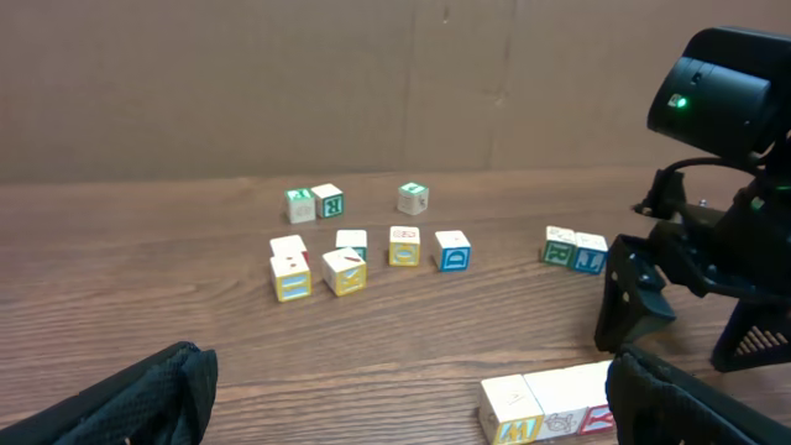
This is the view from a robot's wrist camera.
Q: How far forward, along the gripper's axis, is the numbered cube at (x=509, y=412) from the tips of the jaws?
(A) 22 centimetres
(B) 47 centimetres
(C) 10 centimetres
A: C
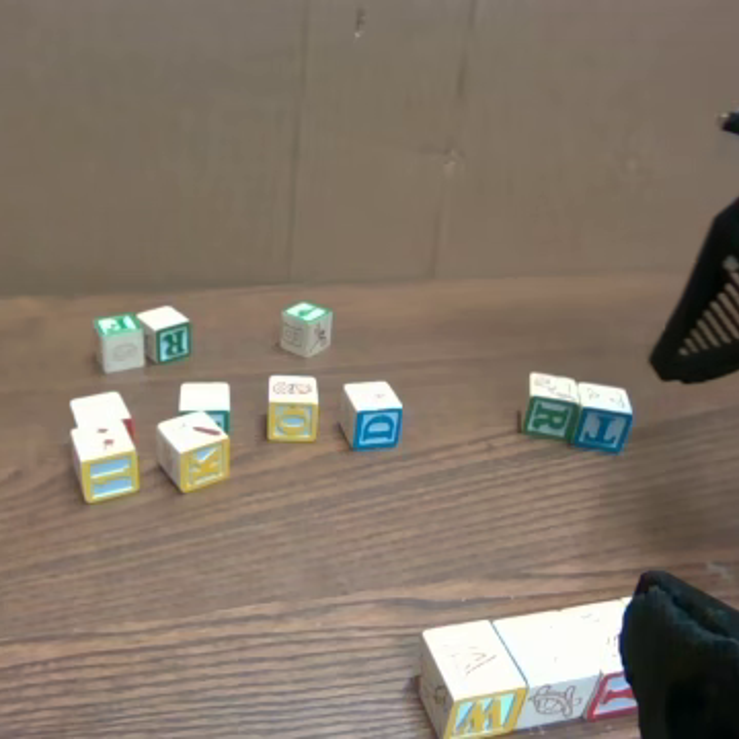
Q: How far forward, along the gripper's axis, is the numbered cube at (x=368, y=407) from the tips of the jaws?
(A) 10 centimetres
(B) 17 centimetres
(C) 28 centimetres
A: C
